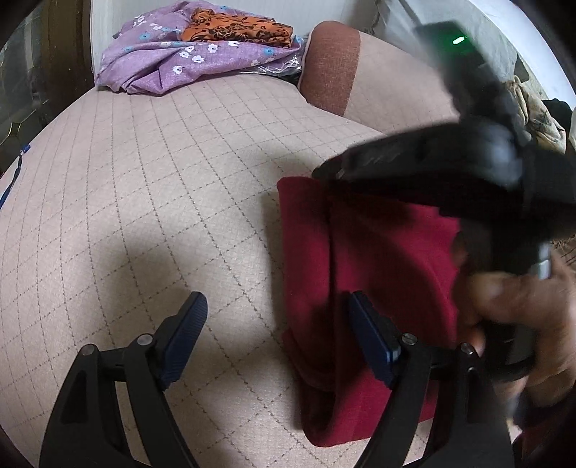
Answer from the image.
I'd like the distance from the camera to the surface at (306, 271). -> approximately 127 mm
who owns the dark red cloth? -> Can't tell who owns it from the photo.
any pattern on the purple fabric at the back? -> Yes, it has a multicolored print with small floral-looking motifs.
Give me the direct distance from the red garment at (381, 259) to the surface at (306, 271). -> approximately 53 mm
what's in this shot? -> A dark red piece of fabric lies on a light couch or seat near black gripper fingers, with a hand holding a blurry black device on the right and more bunched fabrics at the back.
